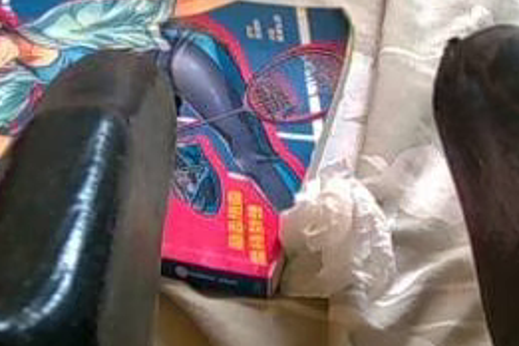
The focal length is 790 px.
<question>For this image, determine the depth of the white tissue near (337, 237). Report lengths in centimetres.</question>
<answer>27.0 centimetres</answer>
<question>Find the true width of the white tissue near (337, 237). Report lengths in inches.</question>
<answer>1.4 inches</answer>
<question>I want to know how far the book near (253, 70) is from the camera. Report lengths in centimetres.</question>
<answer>32.4 centimetres</answer>
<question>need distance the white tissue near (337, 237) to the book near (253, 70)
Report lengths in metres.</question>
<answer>0.090 metres</answer>
